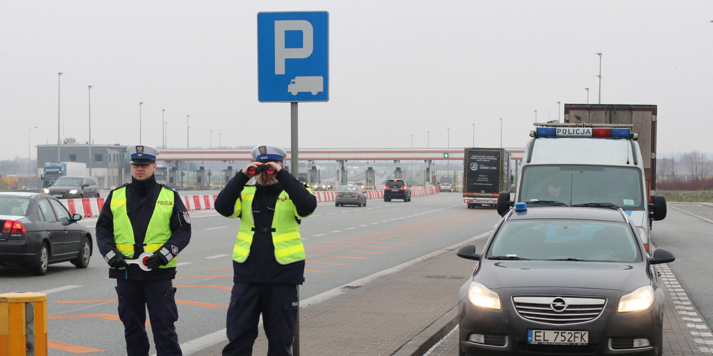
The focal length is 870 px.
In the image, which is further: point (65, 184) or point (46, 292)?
point (65, 184)

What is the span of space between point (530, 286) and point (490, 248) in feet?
3.89

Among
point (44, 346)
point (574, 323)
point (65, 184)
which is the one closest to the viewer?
point (44, 346)

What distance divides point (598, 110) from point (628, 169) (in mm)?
6276

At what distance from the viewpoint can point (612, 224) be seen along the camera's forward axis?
27.4 feet

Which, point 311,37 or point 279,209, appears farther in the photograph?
point 311,37

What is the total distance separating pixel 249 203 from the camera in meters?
5.79

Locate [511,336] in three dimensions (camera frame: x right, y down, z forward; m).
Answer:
(1.20, 1.23, 6.78)

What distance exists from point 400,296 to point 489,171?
39.0 metres

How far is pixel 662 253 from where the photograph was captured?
793 cm

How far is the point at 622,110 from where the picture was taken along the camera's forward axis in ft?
59.8

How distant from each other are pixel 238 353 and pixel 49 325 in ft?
15.0

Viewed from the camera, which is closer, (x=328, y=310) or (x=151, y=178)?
(x=151, y=178)

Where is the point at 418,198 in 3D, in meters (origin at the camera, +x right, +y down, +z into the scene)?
(5.32, 1.76, 74.94)

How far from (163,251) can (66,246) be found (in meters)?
9.48

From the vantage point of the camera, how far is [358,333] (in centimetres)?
843

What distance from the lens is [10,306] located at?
17.1 feet

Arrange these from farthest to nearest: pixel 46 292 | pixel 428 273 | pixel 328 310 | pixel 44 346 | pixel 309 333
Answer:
pixel 428 273 > pixel 46 292 > pixel 328 310 > pixel 309 333 > pixel 44 346

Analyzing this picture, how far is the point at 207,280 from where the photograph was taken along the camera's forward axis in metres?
13.8

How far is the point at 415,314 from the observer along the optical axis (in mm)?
9797

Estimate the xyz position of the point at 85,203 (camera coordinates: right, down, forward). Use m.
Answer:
(-10.04, 0.94, 32.47)

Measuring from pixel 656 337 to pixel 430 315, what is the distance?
3306mm

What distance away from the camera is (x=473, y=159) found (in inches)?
1989
